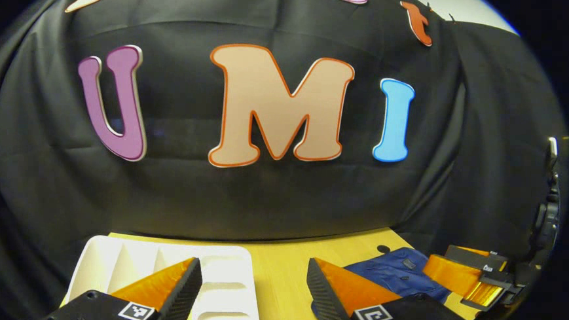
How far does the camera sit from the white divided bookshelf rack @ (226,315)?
Close to 25 cm.
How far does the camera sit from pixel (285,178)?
Close to 52 cm.
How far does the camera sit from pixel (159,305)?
Close to 6 cm.
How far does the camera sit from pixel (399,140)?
Close to 59 cm.
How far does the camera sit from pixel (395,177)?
Close to 65 cm.
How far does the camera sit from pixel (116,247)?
Close to 28 cm.
